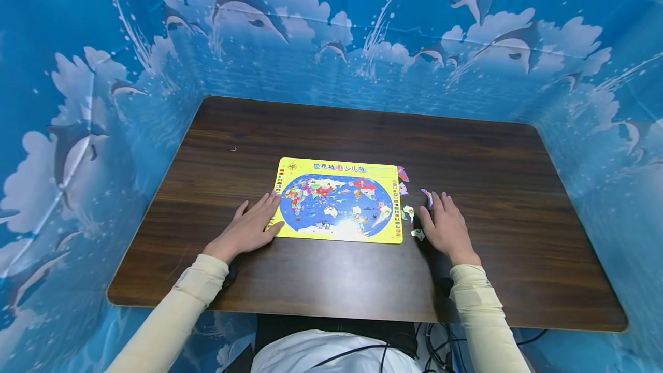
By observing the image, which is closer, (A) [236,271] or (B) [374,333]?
(A) [236,271]

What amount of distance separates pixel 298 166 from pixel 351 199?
161 mm

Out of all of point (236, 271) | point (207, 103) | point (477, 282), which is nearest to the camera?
point (477, 282)

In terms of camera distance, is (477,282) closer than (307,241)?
Yes

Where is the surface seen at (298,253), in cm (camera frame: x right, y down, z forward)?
(-8.3, 15.4, 50.1)

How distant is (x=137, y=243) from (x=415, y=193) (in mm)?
614

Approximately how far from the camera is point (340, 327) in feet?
1.735

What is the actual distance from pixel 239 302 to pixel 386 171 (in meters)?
0.441

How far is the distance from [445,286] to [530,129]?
60.3 cm

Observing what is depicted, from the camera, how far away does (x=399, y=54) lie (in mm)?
576

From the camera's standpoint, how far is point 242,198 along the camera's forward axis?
1.825ft

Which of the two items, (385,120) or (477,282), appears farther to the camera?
(385,120)

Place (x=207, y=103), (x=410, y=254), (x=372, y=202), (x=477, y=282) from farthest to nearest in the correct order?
1. (x=207, y=103)
2. (x=372, y=202)
3. (x=410, y=254)
4. (x=477, y=282)

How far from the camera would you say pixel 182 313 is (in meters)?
0.330

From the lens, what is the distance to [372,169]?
0.615 m

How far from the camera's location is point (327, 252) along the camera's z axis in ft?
1.660

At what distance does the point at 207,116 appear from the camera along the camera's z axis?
687 mm

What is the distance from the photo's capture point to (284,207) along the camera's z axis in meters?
0.549

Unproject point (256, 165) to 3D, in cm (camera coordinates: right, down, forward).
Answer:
(-20.5, -5.5, 60.5)

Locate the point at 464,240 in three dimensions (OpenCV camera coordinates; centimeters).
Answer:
(23.3, 11.3, 45.4)

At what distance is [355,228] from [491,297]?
0.879 ft

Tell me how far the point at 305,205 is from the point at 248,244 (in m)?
0.166

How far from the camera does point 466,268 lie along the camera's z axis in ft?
1.356
